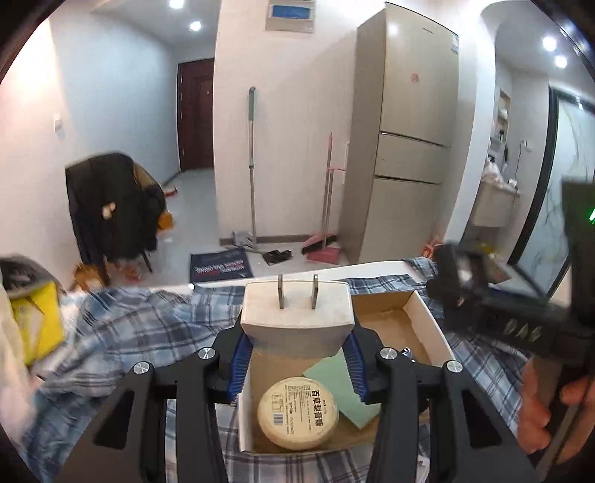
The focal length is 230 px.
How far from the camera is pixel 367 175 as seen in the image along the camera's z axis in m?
1.246

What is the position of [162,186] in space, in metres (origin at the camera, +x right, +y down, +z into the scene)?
(-2.105, -1.011, 3.030)

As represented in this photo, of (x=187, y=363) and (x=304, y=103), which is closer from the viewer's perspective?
(x=187, y=363)

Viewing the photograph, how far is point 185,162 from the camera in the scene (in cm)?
370.4

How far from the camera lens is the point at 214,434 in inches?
1.81

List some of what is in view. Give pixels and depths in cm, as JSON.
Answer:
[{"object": "cardboard box", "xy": [428, 312], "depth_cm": 26.6}, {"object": "white plug adapter", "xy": [296, 312], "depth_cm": 9.1}]

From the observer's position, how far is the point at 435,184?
1.208 m

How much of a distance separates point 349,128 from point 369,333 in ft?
5.382

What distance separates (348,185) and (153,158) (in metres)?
2.805

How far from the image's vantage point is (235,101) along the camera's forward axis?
123.3 centimetres

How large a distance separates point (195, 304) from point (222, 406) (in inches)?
6.19

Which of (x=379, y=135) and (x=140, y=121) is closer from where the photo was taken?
(x=379, y=135)

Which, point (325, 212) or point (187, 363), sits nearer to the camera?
point (187, 363)

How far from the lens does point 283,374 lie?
0.235 meters

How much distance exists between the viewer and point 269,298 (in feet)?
0.314

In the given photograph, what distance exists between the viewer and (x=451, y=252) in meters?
0.145

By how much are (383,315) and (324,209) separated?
4.131ft

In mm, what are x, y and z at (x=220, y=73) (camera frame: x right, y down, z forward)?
(-504, -1161, 1099)
